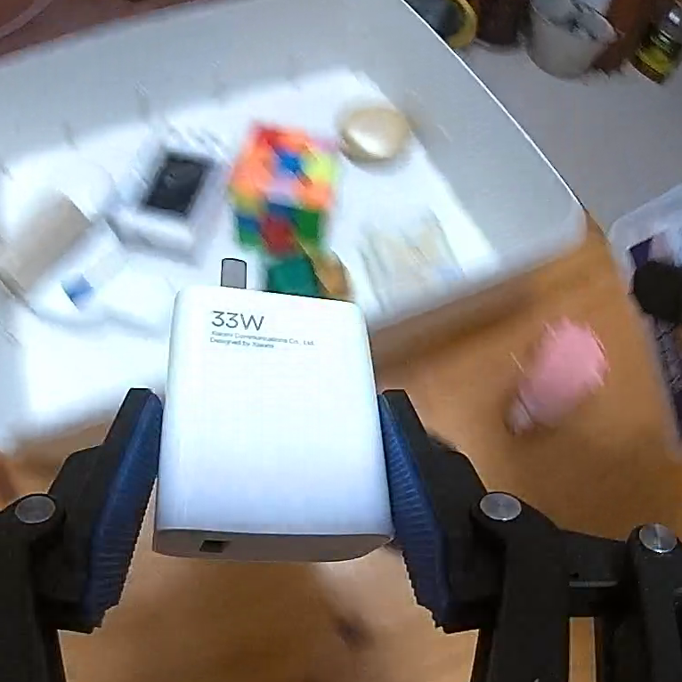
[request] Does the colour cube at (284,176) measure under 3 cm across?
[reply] No
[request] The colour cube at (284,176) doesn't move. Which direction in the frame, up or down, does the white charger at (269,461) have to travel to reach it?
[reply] Up
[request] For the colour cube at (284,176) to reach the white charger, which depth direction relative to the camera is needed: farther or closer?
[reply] Closer
